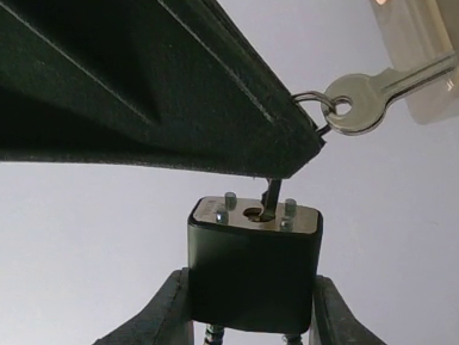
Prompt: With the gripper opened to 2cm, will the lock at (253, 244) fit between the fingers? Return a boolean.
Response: false

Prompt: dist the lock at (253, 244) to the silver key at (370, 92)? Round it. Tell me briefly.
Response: approx 5cm

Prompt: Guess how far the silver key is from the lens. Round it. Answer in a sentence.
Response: The depth is 12cm.

